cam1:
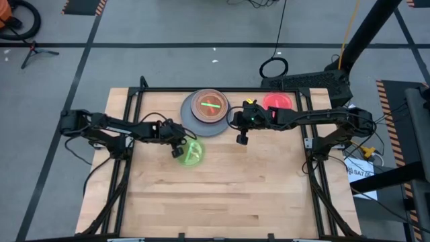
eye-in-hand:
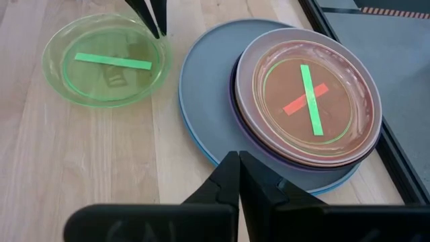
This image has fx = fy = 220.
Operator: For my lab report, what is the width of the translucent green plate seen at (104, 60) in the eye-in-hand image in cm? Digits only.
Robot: 16.1
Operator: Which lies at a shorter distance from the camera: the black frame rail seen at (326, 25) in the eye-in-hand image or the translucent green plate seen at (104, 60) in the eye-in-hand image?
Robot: translucent green plate
